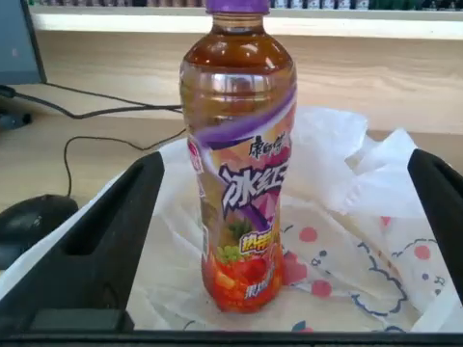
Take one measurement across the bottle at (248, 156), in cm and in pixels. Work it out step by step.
Real size ≈ 5.5 cm
Edges: (190, 156), (289, 156)
Size in pixels = 289 − 190 = 99 px
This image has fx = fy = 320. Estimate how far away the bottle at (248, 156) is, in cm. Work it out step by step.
Depth = focal length × real size / size in pixels = 320 × 5.5 / 99 = 17.8 cm
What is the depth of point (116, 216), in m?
0.086
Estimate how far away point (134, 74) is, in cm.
50.5
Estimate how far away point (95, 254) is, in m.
0.074
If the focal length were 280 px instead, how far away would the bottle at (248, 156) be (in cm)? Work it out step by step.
Depth = focal length × real size / size in pixels = 280 × 5.5 / 99 = 15.6 cm
